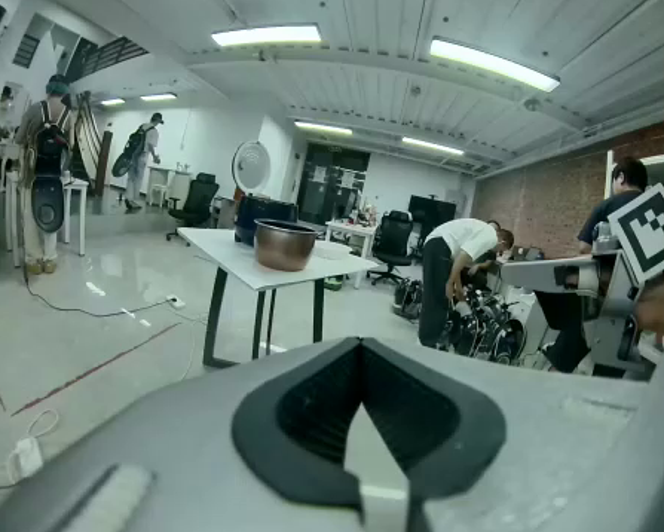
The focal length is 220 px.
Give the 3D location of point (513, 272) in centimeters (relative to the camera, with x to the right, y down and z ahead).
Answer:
(18.6, 1.3, 19.2)

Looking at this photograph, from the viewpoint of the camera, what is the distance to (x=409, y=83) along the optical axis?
2275 mm

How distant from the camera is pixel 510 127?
245.5 centimetres

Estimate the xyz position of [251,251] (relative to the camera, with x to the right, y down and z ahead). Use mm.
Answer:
(-321, -51, 883)

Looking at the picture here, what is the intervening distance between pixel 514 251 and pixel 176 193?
20.267ft

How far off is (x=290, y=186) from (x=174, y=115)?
10.301 ft

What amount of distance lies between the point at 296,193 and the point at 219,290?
14.230 ft

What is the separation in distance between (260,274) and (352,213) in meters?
3.211

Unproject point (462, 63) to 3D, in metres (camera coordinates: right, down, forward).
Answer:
(1.374, -2.130, 1.549)

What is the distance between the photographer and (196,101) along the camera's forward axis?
142.78 inches

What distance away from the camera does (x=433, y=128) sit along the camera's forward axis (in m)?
3.491

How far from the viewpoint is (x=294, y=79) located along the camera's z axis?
279.9cm

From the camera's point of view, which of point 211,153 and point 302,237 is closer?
point 302,237

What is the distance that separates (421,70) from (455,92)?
0.761m

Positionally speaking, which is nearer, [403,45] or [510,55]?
[510,55]

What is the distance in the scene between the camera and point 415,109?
9.619ft

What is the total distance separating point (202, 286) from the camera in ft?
6.697

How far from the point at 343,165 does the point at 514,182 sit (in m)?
3.592

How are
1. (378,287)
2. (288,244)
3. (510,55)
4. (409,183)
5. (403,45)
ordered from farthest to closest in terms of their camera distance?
(409,183), (378,287), (403,45), (510,55), (288,244)

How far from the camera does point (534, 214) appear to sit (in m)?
2.692

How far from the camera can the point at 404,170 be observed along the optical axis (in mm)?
4449

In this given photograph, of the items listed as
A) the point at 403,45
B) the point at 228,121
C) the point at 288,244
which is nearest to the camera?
the point at 288,244

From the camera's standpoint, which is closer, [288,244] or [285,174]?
[288,244]
